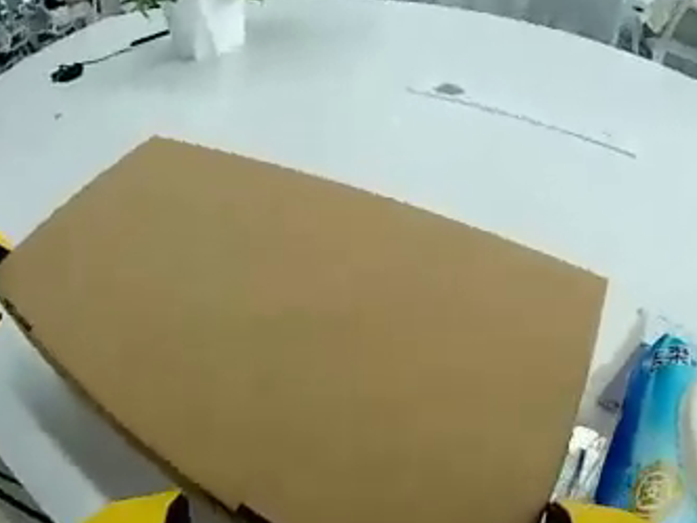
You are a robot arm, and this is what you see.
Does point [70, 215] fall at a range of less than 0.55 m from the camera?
yes

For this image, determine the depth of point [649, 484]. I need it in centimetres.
Close to 9.5 cm.

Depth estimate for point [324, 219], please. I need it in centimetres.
20.4 cm or so.

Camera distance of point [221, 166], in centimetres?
I'd estimate 24.3 cm.

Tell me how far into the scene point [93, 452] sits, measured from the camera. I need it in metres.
Around 0.214 m.

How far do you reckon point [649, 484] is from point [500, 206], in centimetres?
Roughly 29.1 cm in a straight line.

